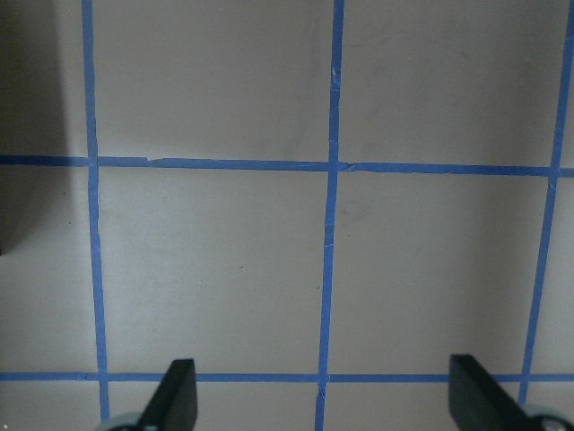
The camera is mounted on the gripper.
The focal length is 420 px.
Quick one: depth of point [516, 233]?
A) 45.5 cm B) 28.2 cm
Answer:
A
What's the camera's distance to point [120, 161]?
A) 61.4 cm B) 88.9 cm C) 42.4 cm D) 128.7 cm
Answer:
C
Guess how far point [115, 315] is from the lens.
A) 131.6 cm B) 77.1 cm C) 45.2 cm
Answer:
C
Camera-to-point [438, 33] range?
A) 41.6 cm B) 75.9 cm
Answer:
A
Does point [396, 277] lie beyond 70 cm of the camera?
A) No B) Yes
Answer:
A
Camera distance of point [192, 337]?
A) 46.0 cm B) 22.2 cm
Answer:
A
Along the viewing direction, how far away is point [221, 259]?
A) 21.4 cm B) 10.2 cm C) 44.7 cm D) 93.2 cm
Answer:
C
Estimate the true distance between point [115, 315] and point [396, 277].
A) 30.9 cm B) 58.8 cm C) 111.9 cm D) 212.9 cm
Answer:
A
